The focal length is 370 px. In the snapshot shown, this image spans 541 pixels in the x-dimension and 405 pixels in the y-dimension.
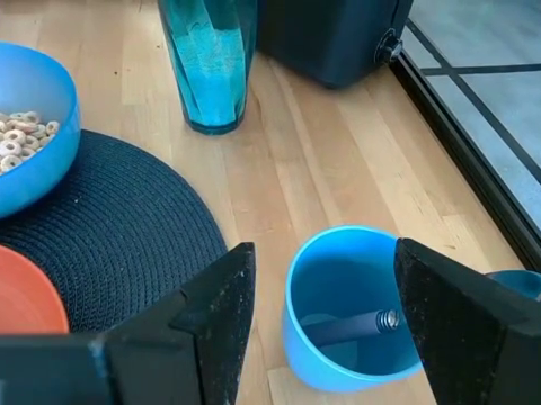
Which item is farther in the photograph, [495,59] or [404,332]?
[495,59]

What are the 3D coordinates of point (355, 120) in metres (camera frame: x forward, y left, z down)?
(0.405, -0.095, -0.091)

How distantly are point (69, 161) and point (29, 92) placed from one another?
0.09 m

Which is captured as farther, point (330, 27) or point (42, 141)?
point (330, 27)

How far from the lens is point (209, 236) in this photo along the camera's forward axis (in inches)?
11.74

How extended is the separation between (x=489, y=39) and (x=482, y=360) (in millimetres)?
2832

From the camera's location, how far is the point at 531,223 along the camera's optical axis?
319 mm

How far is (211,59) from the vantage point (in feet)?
0.98

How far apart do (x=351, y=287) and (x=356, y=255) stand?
3.2 centimetres

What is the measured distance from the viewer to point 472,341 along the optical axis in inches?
2.61

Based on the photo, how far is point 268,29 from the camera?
1.373ft

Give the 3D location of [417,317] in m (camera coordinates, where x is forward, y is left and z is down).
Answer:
(0.088, -0.036, 0.028)

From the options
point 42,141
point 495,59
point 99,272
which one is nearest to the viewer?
point 99,272

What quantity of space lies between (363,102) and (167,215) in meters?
0.26

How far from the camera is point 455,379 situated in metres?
0.07

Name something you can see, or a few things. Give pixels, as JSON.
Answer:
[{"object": "metal spoon", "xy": [521, 286]}]

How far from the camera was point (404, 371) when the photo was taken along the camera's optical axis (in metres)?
0.15

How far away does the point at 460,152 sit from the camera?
0.37 metres
